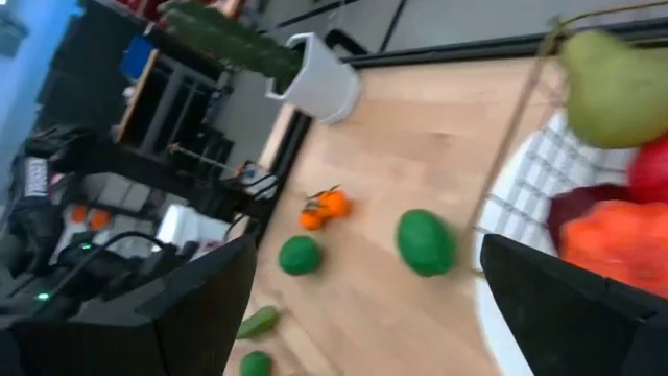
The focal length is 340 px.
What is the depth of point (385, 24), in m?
2.164
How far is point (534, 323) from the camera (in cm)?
8.2
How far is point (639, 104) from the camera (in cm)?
22.4
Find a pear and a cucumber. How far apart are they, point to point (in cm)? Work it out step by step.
Pear: at (618, 74), depth ≈ 23.1 cm
Cucumber: at (258, 324), depth ≈ 63.1 cm
Offset in the image plane ≈ 47.5 cm
Depth offset = 63.1 - 23.1 = 40.0 cm
Total distance = √(offset in the image plane² + depth offset²) = √(47.5² + 40.0²) = 62.1 cm
